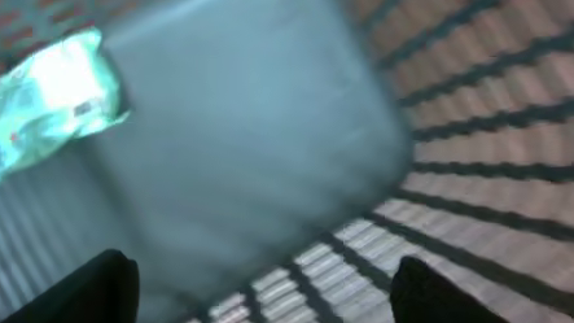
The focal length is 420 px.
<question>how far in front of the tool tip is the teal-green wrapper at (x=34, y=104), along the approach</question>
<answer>about 207 millimeters</answer>
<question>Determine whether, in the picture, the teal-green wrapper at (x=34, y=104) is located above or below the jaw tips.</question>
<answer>above</answer>
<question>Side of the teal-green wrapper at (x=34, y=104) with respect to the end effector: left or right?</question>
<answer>left</answer>
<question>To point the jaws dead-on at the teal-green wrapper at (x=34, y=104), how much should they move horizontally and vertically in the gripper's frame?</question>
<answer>165 millimeters left / 47 millimeters down</answer>
